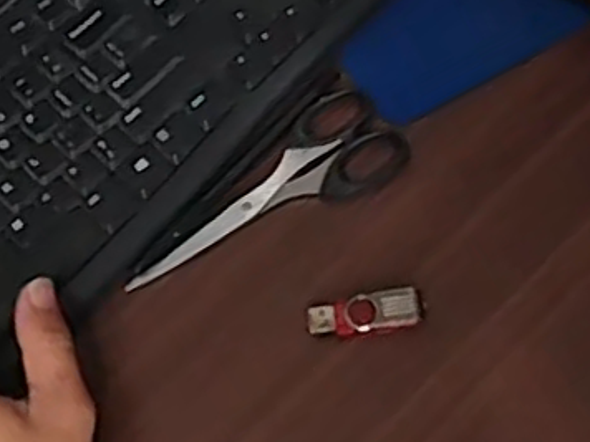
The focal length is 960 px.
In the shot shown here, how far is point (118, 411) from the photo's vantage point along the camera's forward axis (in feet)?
1.502

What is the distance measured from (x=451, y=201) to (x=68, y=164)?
7.65 inches

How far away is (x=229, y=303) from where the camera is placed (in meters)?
0.470

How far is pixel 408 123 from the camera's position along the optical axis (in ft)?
1.647

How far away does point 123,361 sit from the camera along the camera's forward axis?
46.6cm

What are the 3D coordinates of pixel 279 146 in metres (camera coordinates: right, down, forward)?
(-0.008, -0.039, 0.501)

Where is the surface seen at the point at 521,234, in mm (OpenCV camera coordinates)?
(107, 6, 449)

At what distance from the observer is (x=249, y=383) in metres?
0.456

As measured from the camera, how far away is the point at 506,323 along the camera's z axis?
0.436m

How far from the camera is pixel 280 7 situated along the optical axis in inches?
20.37

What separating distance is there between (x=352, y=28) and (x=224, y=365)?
19.2 cm

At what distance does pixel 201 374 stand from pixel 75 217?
0.102 m

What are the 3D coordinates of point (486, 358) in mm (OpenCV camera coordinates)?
(88, 63, 435)

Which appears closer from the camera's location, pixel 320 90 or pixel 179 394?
pixel 179 394

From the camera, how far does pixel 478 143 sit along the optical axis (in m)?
0.483

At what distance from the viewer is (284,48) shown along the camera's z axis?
51.0cm

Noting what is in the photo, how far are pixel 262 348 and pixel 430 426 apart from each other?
0.087m

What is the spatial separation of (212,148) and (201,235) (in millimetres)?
46

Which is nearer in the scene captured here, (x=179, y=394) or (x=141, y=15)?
(x=179, y=394)

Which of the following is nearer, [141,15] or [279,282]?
[279,282]

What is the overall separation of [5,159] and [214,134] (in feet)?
0.351
